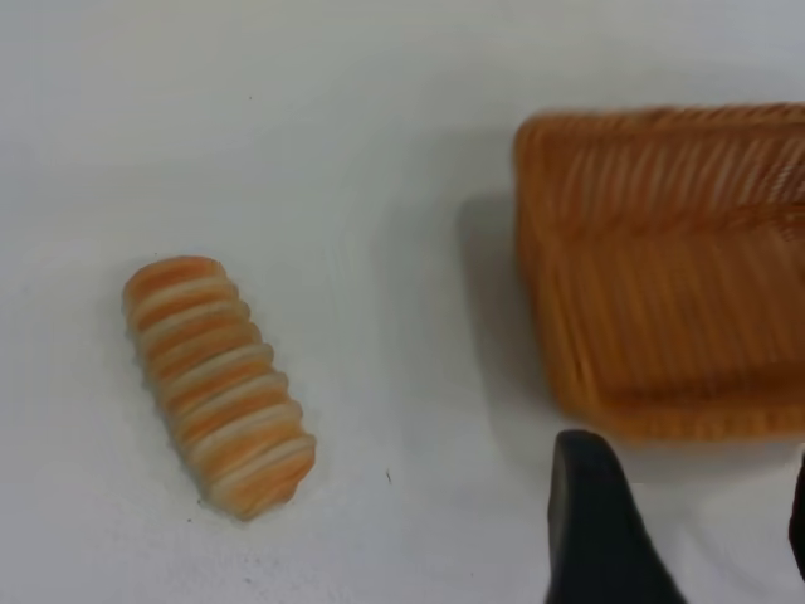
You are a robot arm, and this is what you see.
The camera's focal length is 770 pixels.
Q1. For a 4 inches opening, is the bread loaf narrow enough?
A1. yep

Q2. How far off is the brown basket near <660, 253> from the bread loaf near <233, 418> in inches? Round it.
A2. 12

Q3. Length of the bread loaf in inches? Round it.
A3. 6

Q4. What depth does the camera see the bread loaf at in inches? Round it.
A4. 15

